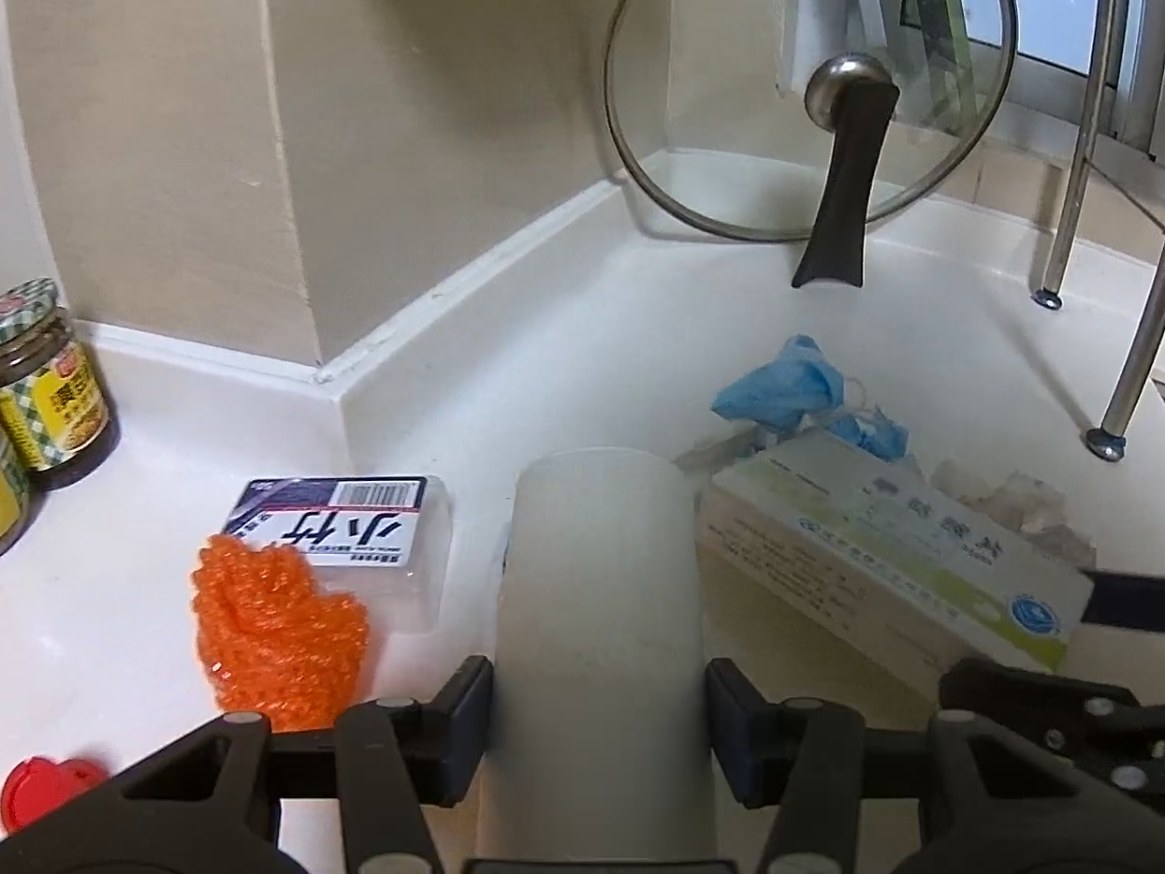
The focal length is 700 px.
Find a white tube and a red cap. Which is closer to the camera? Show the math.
White tube: at (600, 765), depth ≈ 11.9 cm
Red cap: at (38, 786), depth ≈ 14.6 cm
Comparison: 11.9 < 14.6
Closer to the camera: white tube
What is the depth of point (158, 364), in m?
0.284
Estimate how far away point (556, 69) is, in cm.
35.6
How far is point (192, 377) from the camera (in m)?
0.279
